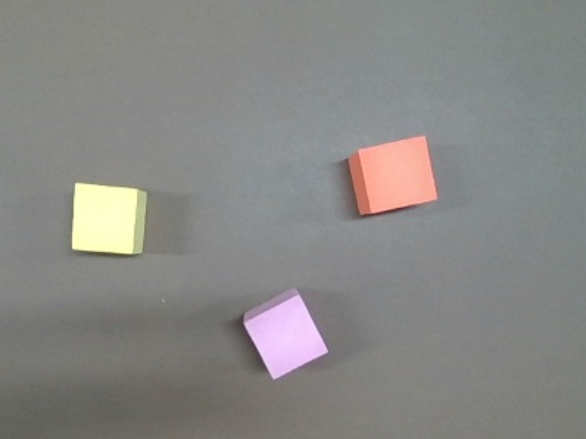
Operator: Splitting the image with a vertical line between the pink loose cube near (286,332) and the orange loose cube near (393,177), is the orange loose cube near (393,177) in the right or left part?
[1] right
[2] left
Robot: 1
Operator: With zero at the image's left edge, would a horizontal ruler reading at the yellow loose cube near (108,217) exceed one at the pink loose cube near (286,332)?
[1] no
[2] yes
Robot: 1
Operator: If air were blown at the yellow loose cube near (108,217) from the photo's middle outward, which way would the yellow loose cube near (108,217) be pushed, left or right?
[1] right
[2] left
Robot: 2
